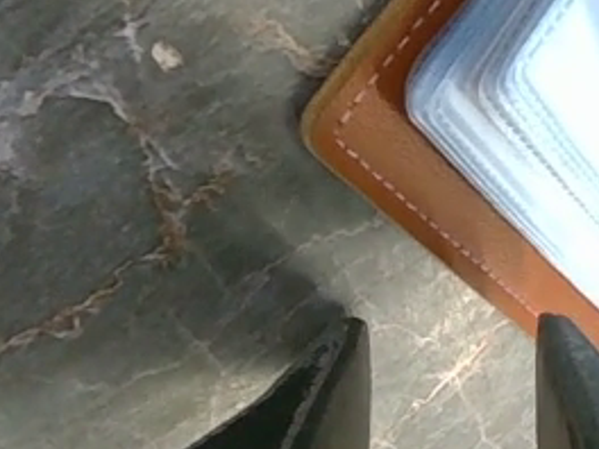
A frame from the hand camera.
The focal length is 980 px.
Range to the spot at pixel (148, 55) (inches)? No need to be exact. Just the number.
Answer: 4
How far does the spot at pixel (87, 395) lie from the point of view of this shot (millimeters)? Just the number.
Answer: 131
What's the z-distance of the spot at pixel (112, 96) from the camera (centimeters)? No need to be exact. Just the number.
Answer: 11
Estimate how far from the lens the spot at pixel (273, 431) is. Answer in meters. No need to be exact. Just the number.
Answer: 0.10
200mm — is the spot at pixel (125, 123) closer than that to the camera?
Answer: Yep.
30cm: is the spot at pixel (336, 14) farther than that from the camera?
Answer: Nope.
